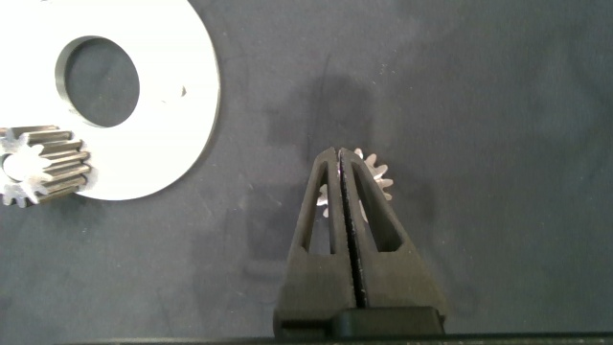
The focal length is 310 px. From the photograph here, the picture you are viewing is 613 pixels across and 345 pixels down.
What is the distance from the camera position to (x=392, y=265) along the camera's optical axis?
0.075 meters

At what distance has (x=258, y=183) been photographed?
0.191m

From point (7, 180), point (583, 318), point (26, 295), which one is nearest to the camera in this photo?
point (7, 180)

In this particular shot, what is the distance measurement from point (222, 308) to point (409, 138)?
164mm

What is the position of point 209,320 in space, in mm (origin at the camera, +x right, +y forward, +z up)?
(-70, 213, -101)

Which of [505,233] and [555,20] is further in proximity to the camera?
[505,233]

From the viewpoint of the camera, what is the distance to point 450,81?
0.564 ft

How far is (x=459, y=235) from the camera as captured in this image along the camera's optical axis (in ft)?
0.622

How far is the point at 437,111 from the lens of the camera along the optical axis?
17.5 centimetres

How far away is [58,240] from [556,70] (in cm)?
32.2

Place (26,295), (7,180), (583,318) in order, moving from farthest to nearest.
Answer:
(26,295) > (583,318) > (7,180)

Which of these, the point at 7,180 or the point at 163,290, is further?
the point at 163,290

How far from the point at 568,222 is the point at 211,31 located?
0.237 metres

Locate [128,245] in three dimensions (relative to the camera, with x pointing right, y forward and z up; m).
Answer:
(-0.121, 0.205, -0.048)

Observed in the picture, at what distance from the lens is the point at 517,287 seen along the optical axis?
194mm

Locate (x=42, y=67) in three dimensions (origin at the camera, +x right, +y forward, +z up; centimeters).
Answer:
(-15.5, 17.8, 6.1)

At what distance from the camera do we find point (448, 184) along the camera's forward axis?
0.602 feet

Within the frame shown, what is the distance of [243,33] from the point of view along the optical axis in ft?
0.568

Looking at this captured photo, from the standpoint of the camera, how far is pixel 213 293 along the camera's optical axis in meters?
0.208

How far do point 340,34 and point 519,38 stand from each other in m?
0.096

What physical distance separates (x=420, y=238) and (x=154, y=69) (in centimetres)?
18.5

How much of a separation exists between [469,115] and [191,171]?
0.167 metres

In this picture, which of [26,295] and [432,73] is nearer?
[432,73]
